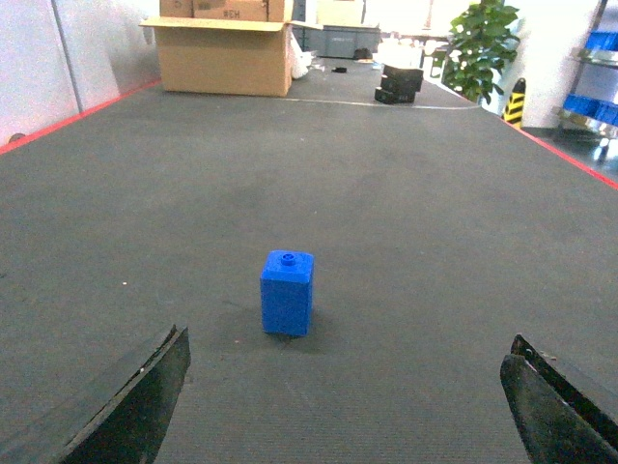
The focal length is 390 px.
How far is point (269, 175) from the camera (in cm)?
77.1
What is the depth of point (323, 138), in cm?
100.7
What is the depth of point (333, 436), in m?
0.298
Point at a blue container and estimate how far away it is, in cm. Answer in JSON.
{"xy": [286, 282], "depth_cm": 35.2}
